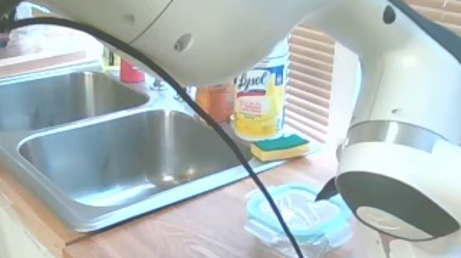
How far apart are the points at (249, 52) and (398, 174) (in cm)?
17.5
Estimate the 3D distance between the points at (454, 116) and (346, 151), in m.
0.091
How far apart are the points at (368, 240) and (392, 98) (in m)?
0.233
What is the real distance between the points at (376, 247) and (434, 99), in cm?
22.8
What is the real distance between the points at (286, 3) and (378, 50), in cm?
16.6
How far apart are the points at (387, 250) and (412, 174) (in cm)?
20.6
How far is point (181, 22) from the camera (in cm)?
30.1
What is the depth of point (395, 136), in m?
0.449
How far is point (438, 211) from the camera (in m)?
0.454
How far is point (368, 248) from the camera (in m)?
0.660
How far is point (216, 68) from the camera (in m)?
0.328
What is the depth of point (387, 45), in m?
0.463
